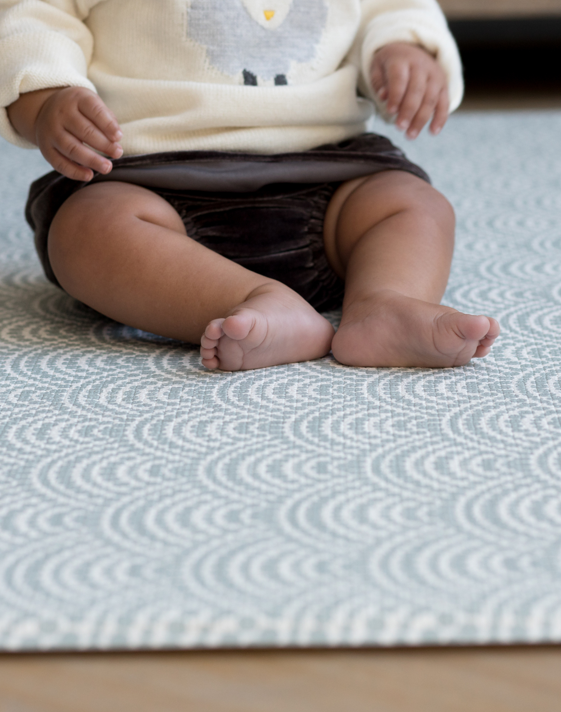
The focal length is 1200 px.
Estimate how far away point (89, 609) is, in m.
0.564
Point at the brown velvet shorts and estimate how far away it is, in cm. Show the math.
Pixel: (245, 205)
Edge pixels: (28, 202), (427, 179)
Apparent size = √((427 − 28)² + (202 − 179)²) = 400 px
True size ≈ 29.0 cm
Depth = focal length × true size ÷ apparent size = 1200 × 29.0 ÷ 400 = 87.0 cm
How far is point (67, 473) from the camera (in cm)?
64.6
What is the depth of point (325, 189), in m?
0.897
